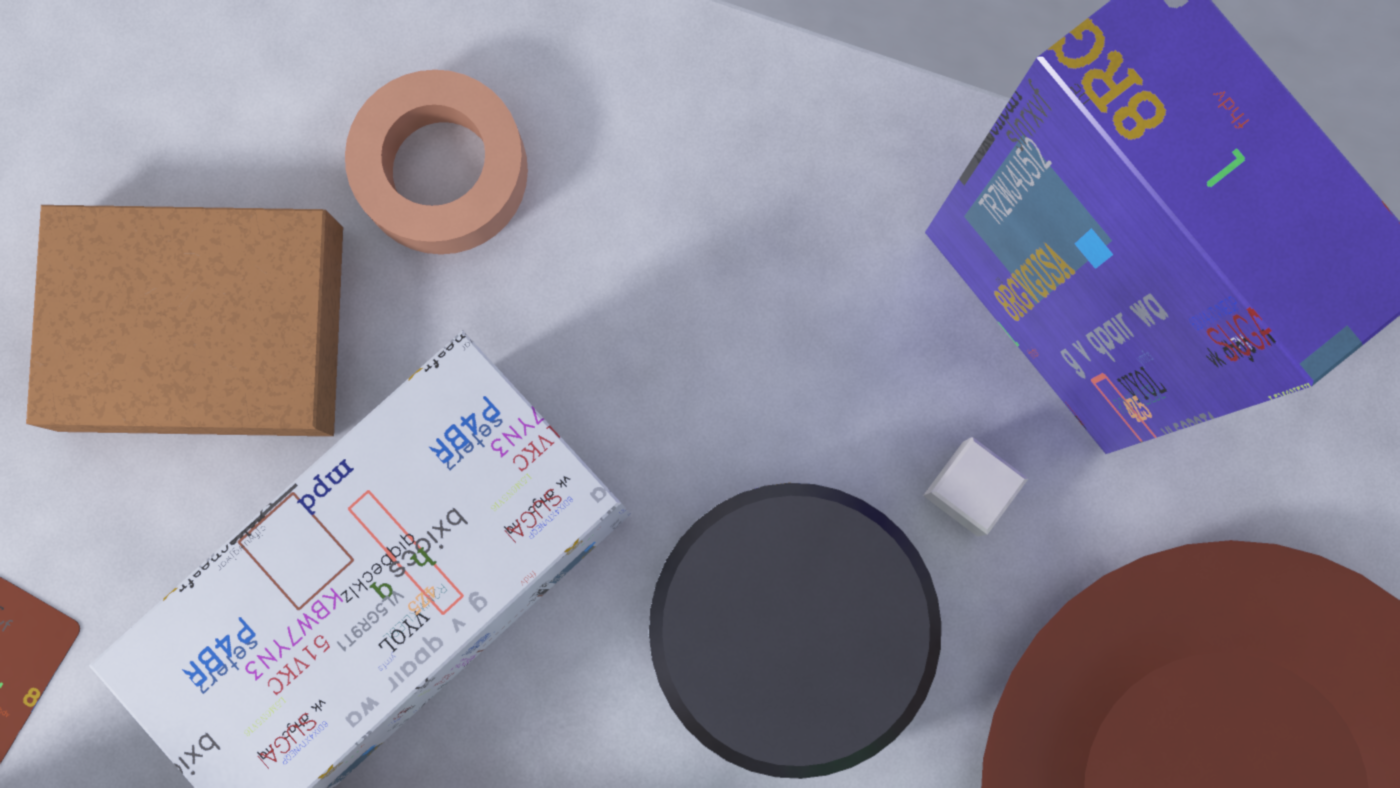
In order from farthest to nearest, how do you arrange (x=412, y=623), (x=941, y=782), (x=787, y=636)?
(x=941, y=782), (x=787, y=636), (x=412, y=623)

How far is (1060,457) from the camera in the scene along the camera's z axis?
0.503 m

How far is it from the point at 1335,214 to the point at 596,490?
0.198m

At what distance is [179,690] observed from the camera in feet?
1.400

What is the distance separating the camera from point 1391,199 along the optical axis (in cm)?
105.5

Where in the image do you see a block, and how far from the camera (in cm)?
(975, 487), 48.2 cm

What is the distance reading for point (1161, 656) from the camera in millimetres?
490

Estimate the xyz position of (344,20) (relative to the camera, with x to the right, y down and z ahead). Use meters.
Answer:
(-0.115, -0.121, 0.519)

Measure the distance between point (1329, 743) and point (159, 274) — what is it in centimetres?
38.1

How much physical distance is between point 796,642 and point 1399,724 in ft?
0.611

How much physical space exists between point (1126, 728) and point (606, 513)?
17.9 cm

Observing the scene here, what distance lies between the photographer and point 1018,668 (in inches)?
18.76

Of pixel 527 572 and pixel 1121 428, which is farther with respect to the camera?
pixel 1121 428

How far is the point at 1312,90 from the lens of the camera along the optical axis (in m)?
0.936

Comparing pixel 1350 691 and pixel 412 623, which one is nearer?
pixel 412 623

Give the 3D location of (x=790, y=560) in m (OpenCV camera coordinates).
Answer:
(0.026, 0.048, 0.464)

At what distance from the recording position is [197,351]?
480mm

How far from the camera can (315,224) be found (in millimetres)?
484
